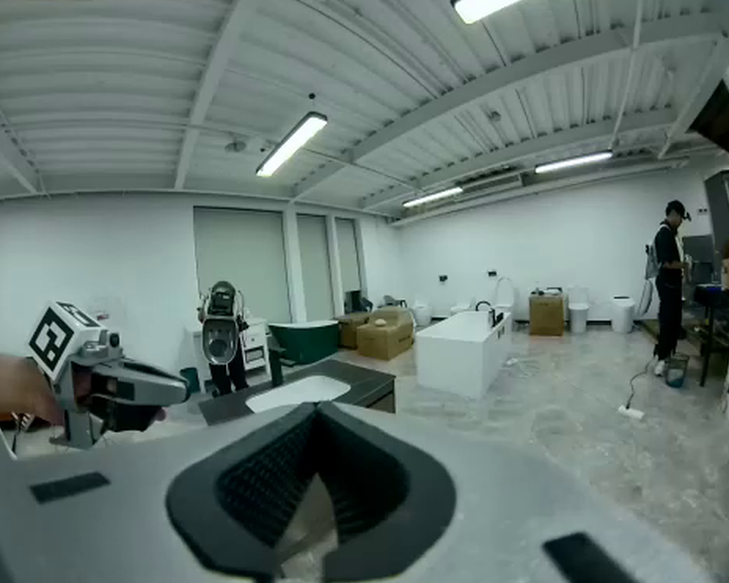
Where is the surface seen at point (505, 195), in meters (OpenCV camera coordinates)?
(2.717, -1.773, 4.171)

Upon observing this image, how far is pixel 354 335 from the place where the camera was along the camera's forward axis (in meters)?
4.04

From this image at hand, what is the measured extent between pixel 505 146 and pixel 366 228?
3.20 meters

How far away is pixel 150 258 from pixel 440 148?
14.019 ft

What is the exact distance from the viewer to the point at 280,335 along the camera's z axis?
11.046 feet

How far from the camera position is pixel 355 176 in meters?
3.75

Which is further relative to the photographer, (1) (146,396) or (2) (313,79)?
(2) (313,79)

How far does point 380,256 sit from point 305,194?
8.470ft

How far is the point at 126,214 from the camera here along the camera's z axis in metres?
2.05

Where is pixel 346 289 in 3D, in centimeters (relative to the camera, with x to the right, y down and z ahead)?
(-38.2, -3.4, 510.4)

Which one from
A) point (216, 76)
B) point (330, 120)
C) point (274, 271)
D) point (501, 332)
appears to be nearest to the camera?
point (216, 76)

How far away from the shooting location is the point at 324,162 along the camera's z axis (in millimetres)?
3126

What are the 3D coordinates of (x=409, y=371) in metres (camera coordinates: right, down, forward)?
(0.589, 1.020, 3.010)

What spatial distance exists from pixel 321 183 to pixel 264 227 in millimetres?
1248

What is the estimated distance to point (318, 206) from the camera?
4507 millimetres

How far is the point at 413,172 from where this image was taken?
151.77 inches

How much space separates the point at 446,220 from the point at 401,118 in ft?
11.37

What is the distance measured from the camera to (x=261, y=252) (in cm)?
367.6

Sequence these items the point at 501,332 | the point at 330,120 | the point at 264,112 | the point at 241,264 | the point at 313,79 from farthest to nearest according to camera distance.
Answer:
1. the point at 241,264
2. the point at 501,332
3. the point at 330,120
4. the point at 264,112
5. the point at 313,79

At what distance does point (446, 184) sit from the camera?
14.683ft

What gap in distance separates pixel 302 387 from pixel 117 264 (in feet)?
9.85

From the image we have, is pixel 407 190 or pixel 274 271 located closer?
pixel 274 271

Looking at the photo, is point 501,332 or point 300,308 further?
point 300,308
